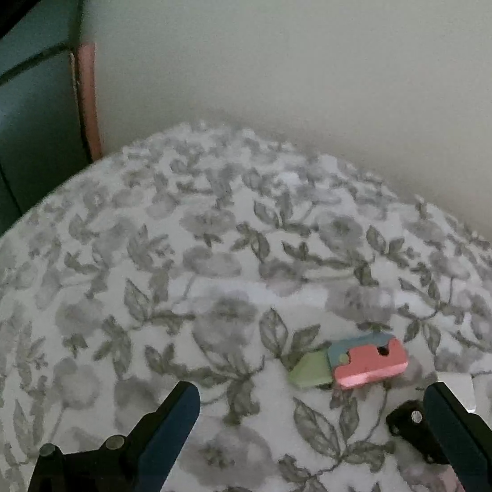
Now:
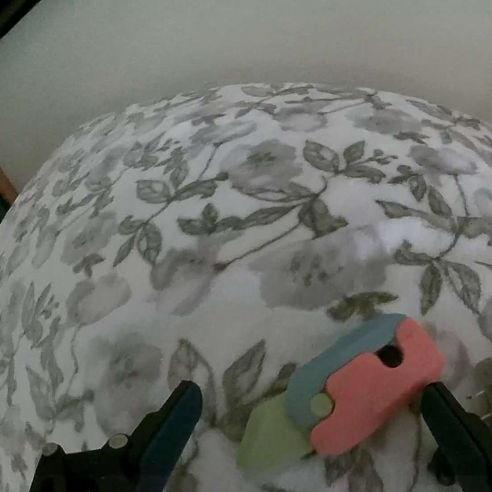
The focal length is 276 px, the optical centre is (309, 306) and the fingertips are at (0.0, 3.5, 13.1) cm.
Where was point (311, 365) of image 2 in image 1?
[343, 342]
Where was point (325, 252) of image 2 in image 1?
[364, 294]
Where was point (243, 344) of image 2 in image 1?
[308, 322]
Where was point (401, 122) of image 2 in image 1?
[432, 232]
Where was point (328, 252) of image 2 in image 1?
[365, 294]
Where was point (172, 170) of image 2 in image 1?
[282, 207]
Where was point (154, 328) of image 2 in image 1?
[256, 296]
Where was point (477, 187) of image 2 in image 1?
[463, 289]
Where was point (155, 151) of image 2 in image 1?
[269, 185]
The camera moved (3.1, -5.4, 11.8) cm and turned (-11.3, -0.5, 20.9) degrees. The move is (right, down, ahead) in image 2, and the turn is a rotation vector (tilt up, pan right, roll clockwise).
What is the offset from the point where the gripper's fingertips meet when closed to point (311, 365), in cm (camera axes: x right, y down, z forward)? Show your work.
In image 1: (343, 342)
Lens distortion: small
Corrected for the turn = (343, 342) rotated by (11.3, 0.5, -20.9) degrees = (346, 274)
Disparity in y = 274 - 365 = -91 px
Pixels from centre = 274 - 306 = -32 px
Depth = (focal length · move down - pixels from centre · move ahead) / disparity = (276 · (-5.4) - (-32) · 11.8) / (-91) = (-1490.4 - (-377.6)) / (-91) = -1112.8 / (-91) = 12.2 cm
Right of the camera = (x - centre x) · depth / focal length = (311 - 309) · 12.2 / 276 = 0.1 cm
Down from the camera = (y - centre y) · depth / focal length = (365 - 306) · 12.2 / 276 = 2.6 cm
Offset = (right, down, depth) - fingertips = (0.1, 2.6, 12.2) - (0.0, 3.5, 13.1) = (0.1, -0.9, -0.9) cm
Between the fingers? maybe
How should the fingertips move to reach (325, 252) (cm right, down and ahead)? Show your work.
In image 1: (364, 294)
Lens distortion: small
Corrected for the turn = (364, 294) rotated by (11.3, 0.5, -20.9) degrees = (350, 219)
Disparity in y = 219 - 252 = -33 px
Pixels from centre = 219 - 306 = -87 px
Depth = (focal length · move down - pixels from centre · move ahead) / disparity = (276 · (-5.4) - (-87) · 11.8) / (-33) = (-1490.4 - (-1026.6)) / (-33) = -463.8 / (-33) = 14.1 cm
Right of the camera = (x - centre x) · depth / focal length = (325 - 309) · 14.1 / 276 = 0.8 cm
Down from the camera = (y - centre y) · depth / focal length = (252 - 306) · 14.1 / 276 = -2.8 cm
Offset = (right, down, depth) - fingertips = (0.8, -2.8, 14.1) - (0.0, 3.5, 13.1) = (0.8, -6.3, 1.0) cm
Between the fingers? no
